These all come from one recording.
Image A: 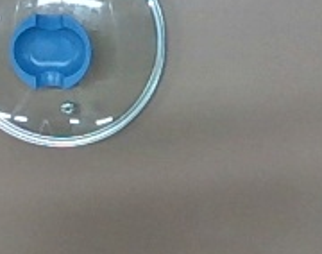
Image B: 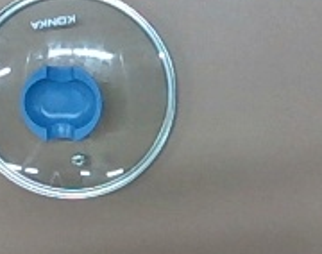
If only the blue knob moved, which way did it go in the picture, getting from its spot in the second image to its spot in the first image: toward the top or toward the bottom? toward the top
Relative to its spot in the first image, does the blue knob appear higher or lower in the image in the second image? lower
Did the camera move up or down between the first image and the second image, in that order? up
